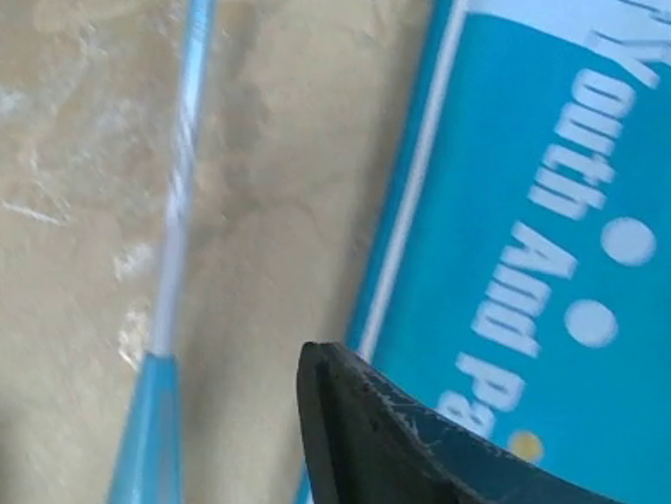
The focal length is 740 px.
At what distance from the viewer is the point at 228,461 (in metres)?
0.225

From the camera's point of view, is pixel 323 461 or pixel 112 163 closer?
pixel 323 461

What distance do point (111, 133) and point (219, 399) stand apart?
0.289 ft

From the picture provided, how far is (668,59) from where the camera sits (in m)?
0.215

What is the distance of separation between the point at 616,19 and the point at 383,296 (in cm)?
9.7

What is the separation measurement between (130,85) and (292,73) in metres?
0.050

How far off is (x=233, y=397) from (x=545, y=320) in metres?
0.091

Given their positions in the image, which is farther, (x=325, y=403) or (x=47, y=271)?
(x=47, y=271)

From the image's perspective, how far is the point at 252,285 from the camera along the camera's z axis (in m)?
0.223

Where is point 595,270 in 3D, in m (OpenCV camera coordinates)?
(0.068, 0.005, 0.216)

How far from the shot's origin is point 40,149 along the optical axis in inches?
8.63

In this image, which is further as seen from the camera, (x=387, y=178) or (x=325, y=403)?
(x=387, y=178)

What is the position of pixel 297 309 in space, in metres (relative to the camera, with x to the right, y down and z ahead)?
(-0.012, 0.017, 0.224)

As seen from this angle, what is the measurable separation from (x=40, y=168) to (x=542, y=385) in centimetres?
15.9

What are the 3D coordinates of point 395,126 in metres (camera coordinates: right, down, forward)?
(0.017, -0.037, 0.224)

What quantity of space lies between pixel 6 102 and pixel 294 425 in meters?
0.134

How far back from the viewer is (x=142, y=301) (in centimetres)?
22.2

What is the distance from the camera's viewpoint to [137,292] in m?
0.222

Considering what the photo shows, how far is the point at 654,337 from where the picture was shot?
0.713ft

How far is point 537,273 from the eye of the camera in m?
0.215

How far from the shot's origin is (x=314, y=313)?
22.4 centimetres
